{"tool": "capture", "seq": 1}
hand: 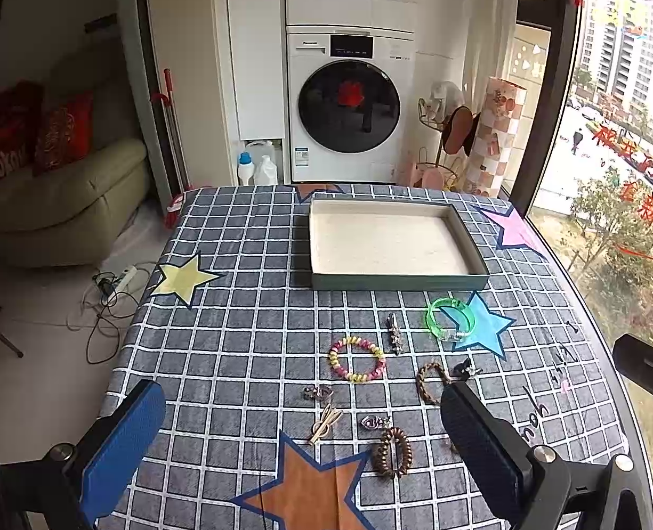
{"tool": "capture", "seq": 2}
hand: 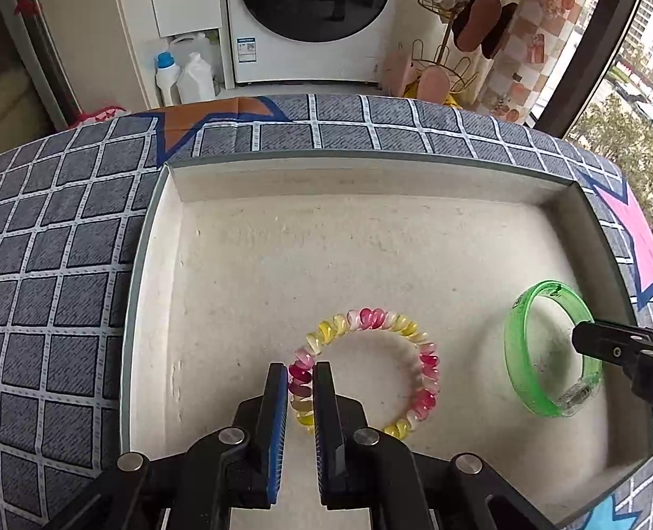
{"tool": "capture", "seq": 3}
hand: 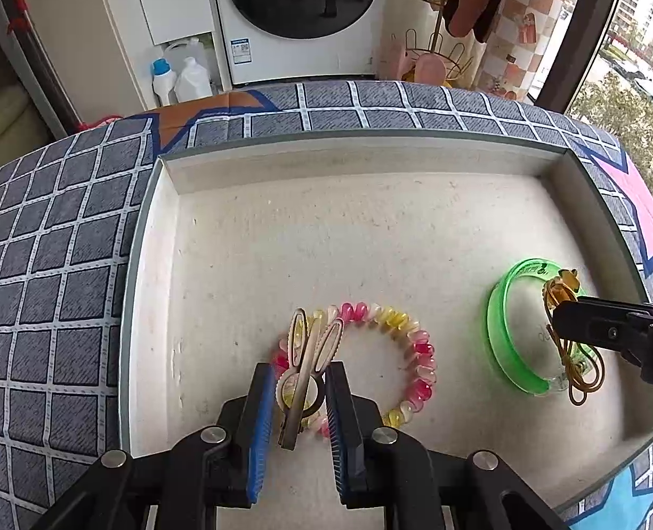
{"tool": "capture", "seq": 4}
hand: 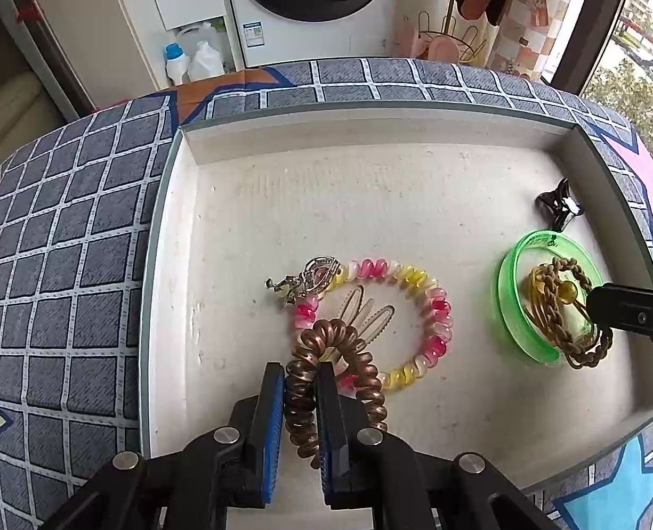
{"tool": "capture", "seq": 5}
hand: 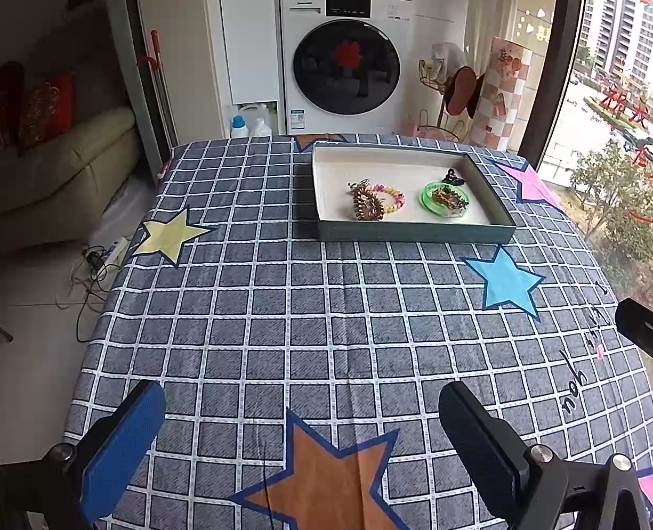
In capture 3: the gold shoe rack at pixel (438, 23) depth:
91cm
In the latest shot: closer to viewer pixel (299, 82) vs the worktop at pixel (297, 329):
the worktop at pixel (297, 329)
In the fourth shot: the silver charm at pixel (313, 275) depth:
15cm
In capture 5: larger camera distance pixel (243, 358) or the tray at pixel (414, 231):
the tray at pixel (414, 231)
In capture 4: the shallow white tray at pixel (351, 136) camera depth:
20cm
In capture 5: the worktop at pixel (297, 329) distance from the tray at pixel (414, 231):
20cm
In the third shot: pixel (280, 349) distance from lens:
15cm
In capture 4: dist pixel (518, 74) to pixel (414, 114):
88cm
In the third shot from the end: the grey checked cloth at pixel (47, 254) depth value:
17cm
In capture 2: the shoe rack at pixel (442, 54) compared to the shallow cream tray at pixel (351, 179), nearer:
the shallow cream tray
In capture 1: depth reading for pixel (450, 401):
10cm
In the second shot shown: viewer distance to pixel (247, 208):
19cm
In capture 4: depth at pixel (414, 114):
19cm
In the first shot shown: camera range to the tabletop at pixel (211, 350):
41cm
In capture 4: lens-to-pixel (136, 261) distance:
17cm
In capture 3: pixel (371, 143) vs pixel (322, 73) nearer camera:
pixel (371, 143)
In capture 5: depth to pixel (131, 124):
114cm
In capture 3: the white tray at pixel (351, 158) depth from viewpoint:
19cm
